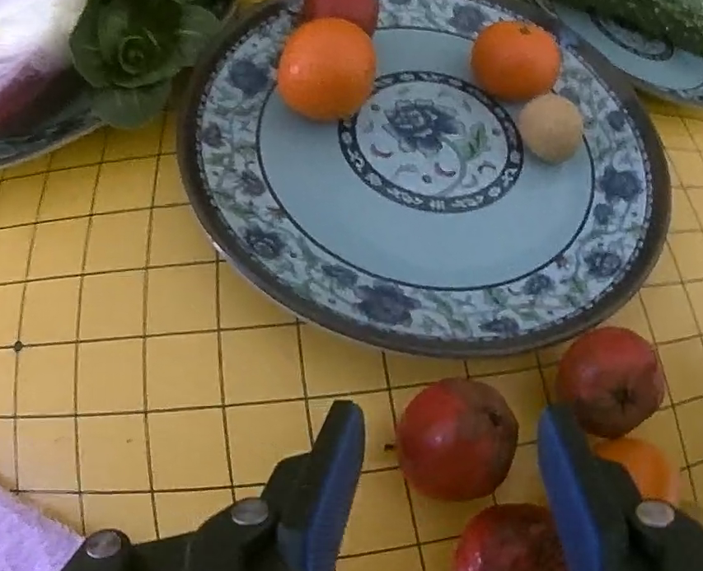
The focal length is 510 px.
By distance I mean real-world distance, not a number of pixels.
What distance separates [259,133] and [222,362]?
7.8 cm

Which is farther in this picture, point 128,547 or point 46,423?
point 46,423

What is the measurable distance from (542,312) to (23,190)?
188mm

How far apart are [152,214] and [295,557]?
0.123 m

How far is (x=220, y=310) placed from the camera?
14.7 cm

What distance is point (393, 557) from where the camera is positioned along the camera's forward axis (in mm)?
121

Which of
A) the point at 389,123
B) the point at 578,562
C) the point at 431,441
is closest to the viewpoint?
the point at 578,562

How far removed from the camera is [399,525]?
4.92 inches

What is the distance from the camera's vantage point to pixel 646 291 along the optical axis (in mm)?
159

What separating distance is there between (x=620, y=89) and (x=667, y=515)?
17.7 centimetres

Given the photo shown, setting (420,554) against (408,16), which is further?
(408,16)

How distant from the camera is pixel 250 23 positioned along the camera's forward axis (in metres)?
0.175

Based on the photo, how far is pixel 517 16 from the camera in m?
0.196

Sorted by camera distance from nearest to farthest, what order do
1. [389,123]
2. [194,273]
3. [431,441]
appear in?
[431,441]
[194,273]
[389,123]

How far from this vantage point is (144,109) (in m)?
0.153

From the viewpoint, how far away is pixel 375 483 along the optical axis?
13.0 centimetres

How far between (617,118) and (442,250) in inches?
3.94

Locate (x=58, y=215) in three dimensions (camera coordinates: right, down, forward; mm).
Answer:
(-106, -24, 157)

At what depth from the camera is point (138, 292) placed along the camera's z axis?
0.148 metres

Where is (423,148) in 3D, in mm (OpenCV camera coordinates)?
(24, -48, 171)

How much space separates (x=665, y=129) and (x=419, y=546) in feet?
0.686

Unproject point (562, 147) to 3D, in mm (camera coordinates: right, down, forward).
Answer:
(72, -49, 160)

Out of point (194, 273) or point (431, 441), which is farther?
point (194, 273)
